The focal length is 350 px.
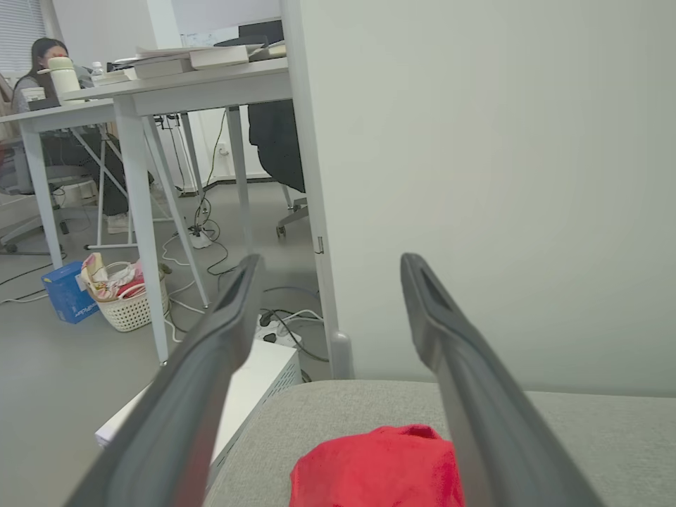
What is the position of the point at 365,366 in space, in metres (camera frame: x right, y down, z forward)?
(0.055, 0.230, 0.710)

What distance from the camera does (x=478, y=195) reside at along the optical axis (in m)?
0.50

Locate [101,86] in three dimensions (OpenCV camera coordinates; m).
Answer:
(-0.477, -0.338, 0.646)

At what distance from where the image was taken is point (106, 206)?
2.01m

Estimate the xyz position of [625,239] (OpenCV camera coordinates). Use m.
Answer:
(0.388, -0.020, 0.473)

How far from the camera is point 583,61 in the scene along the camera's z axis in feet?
1.30

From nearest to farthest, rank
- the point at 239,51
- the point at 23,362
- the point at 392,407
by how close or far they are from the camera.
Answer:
the point at 392,407
the point at 239,51
the point at 23,362

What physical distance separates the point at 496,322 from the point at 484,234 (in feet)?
0.53

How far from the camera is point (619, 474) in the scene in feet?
0.96

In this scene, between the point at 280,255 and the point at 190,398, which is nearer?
the point at 190,398

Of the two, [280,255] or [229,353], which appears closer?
[229,353]

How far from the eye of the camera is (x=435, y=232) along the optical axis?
54.1 centimetres

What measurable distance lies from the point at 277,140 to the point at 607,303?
138.6 cm

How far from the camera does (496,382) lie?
2.61 inches

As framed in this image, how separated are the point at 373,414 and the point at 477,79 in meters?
0.42

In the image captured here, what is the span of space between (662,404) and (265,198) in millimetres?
2517

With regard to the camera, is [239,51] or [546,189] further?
[239,51]

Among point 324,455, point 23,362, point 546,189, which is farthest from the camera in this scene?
point 23,362

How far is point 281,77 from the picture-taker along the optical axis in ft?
1.91

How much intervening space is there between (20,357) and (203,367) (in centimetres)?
151.2

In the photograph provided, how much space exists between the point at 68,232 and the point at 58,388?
1708 mm

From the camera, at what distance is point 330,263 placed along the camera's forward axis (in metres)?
0.62

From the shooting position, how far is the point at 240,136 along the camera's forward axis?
129.2 cm
